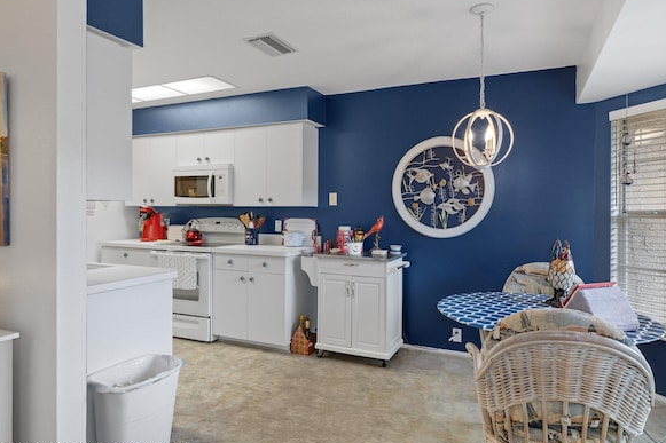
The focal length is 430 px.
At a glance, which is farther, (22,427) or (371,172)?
(371,172)

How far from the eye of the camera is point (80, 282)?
1.78 m

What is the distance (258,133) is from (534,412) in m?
3.42

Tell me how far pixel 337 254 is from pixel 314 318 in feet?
2.79

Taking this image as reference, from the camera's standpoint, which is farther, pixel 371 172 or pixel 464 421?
pixel 371 172

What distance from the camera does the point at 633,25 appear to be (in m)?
1.96

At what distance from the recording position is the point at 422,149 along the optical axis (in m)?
3.76

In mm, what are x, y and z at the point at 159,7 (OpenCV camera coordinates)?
(-980, -1215, 2460)

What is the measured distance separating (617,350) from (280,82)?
10.9ft

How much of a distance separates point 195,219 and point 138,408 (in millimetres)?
3135

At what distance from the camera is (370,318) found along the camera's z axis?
347cm

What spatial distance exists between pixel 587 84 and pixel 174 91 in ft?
11.4

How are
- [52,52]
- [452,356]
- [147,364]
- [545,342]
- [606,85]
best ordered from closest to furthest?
1. [545,342]
2. [52,52]
3. [147,364]
4. [606,85]
5. [452,356]

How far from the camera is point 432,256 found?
376cm

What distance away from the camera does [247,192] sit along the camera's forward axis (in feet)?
13.9

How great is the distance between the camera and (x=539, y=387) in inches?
54.5

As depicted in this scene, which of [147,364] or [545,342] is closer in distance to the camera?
[545,342]

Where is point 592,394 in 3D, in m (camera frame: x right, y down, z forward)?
(0.83, 0.56, 1.33)

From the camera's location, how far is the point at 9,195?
1.82 metres

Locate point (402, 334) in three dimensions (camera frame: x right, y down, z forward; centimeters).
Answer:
(64, 104, 389)

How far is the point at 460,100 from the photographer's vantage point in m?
3.66

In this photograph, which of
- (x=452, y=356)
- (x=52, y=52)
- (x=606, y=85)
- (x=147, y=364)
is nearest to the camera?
(x=52, y=52)

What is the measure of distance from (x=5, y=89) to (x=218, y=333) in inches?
109
